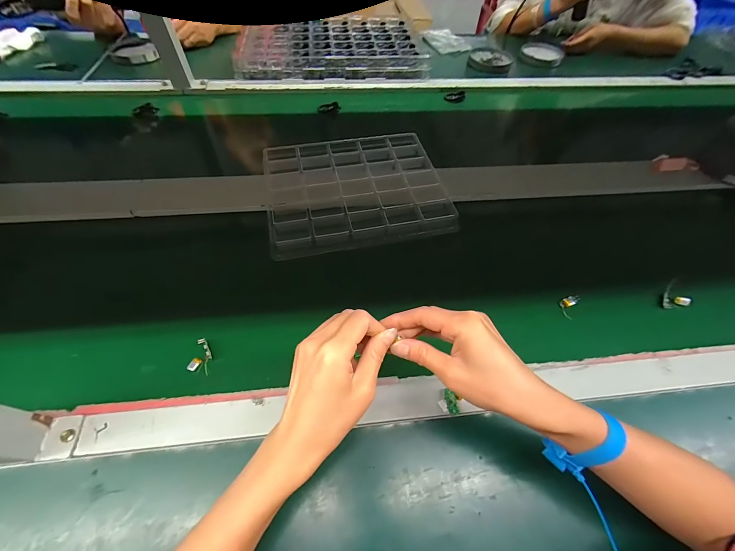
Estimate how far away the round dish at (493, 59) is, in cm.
87.6
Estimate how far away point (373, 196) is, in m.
0.531
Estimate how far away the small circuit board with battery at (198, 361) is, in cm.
38.9
